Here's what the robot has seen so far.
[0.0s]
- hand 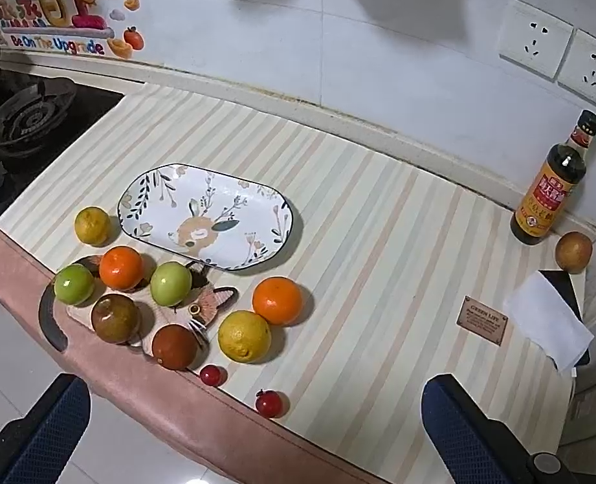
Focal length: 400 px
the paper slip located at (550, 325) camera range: 50cm.
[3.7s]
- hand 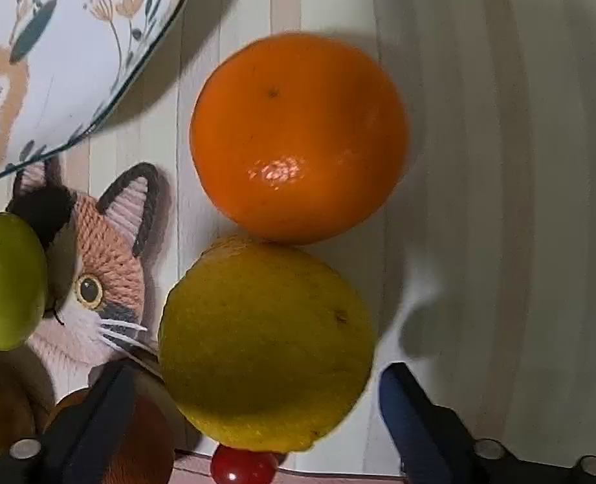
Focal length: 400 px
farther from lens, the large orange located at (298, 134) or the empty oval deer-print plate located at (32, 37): The empty oval deer-print plate.
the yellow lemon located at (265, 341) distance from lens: 9cm.
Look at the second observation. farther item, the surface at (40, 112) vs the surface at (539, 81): The surface at (40, 112).
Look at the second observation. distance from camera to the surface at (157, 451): 13cm.
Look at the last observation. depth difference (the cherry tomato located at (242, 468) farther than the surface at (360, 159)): 4cm.
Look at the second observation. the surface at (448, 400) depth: 14cm.
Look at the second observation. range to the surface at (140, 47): 13cm.
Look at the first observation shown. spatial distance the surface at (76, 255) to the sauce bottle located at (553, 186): 73cm.
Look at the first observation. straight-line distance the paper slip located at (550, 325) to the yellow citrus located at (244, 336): 44cm.
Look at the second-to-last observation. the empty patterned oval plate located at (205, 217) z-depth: 60cm.
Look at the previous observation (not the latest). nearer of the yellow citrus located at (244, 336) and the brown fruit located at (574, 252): The yellow citrus.
